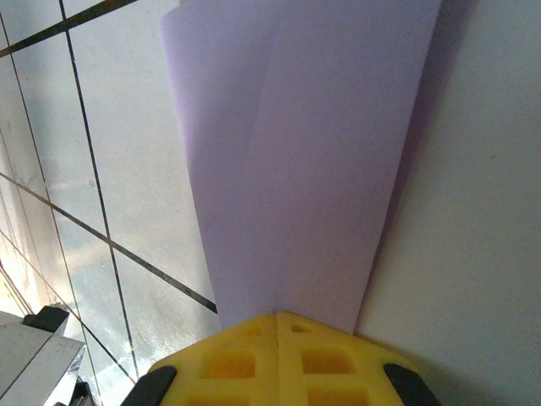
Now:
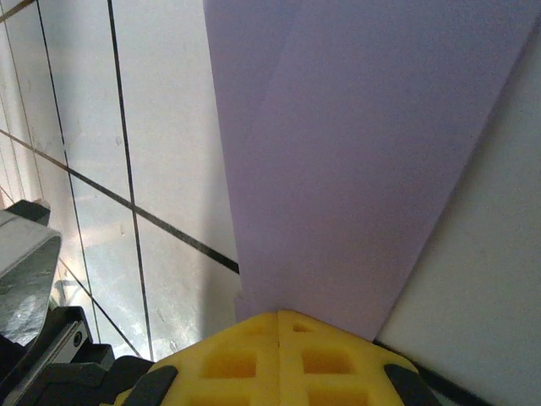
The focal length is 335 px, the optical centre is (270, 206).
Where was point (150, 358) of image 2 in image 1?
[136, 376]
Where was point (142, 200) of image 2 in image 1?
[116, 235]
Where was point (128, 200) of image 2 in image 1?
[105, 234]
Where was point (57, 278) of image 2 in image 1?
[47, 303]
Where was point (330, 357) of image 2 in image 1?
on the gripper
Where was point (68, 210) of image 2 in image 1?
[52, 240]
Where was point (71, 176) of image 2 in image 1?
[53, 210]
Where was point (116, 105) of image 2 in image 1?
[87, 153]
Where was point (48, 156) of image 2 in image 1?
[31, 191]
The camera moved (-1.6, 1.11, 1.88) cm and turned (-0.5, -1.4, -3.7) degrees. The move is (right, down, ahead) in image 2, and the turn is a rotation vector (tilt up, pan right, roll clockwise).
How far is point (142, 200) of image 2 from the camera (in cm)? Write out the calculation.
Same point in image 1: (116, 235)
Lens distortion: small
Corrected for the turn = (116, 235) rotated by (0.5, 1.4, 3.7) degrees = (124, 222)
Shift in y = 222 - 200 = 22 px
Pixels from centre = 222 - 206 = 16 px
Depth = (focal length · move down - pixels from centre · move ahead) / shift = (335 · 1.11 - 16 · 1.88) / 22 = (371.85 - 30.08) / 22 = 341.77 / 22 = 15.5 cm
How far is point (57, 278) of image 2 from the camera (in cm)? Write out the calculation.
Same point in image 1: (47, 303)
Lens distortion: small
Corrected for the turn = (47, 303) rotated by (0.5, 1.4, 3.7) degrees = (54, 284)
Shift in y = 284 - 278 = 6 px, too small to triangulate
Depth by eye ≈ 34.2 cm
